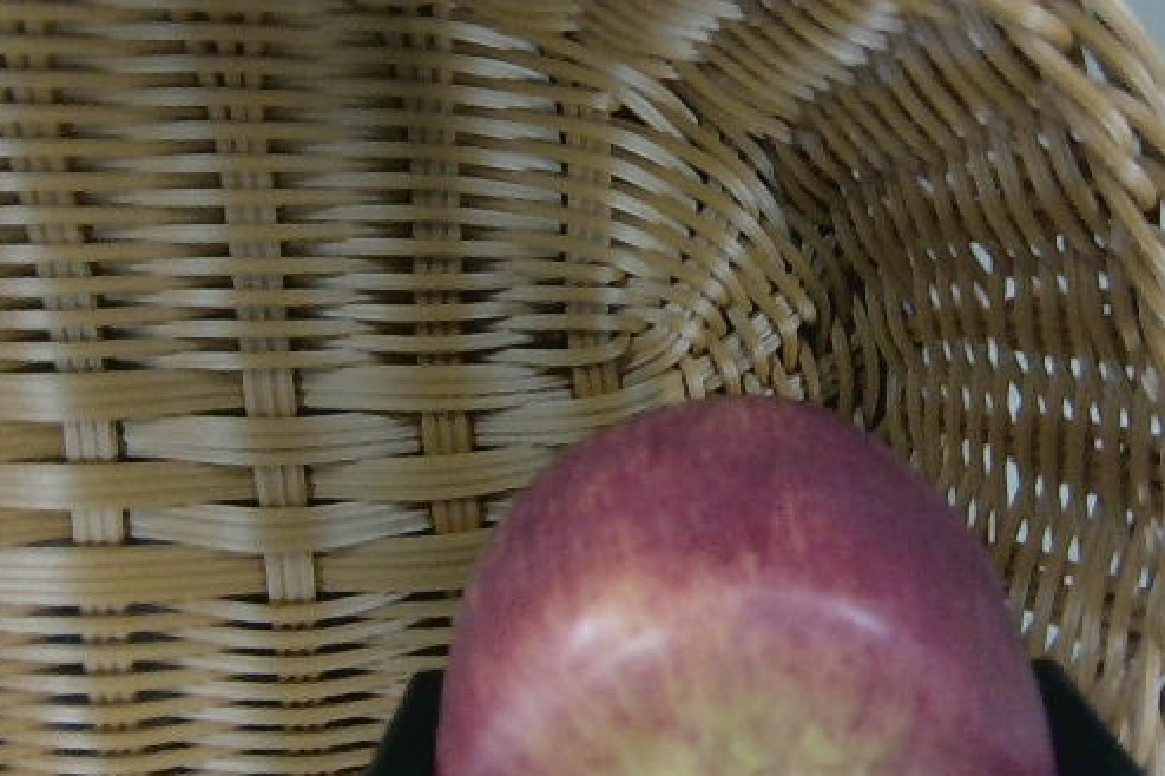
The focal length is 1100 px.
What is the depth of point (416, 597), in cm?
21.6
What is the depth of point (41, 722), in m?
0.205
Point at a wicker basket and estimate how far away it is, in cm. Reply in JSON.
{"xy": [390, 119], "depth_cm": 19.5}
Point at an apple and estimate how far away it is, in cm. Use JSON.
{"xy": [741, 656], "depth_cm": 13.4}
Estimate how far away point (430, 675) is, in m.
0.149
